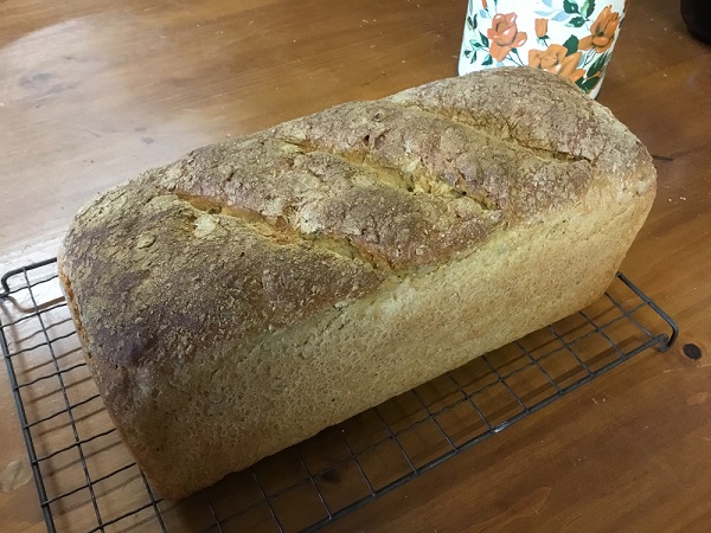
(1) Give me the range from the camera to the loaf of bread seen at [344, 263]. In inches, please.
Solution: It's 18.0 in away.
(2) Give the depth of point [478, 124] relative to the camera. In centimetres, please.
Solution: 51.8 cm, roughly.
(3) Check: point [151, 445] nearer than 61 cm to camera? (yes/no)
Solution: Yes
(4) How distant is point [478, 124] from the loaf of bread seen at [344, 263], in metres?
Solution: They're about 0.118 m apart.
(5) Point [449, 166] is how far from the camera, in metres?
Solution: Around 0.490 m.
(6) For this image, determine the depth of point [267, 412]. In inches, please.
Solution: Roughly 18.7 in.
